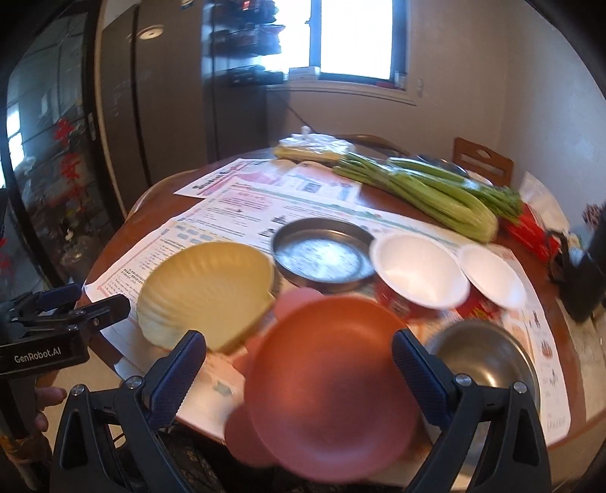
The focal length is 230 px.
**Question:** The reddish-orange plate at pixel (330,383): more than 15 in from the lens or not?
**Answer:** No

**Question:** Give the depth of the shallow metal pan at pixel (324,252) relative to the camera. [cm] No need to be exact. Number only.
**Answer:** 30

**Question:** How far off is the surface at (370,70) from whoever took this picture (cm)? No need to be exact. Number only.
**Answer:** 102

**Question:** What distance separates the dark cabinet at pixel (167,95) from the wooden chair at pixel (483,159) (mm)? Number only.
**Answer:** 1647

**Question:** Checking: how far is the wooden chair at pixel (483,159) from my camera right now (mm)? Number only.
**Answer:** 898

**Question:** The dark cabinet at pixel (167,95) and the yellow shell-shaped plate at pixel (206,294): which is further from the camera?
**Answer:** dark cabinet

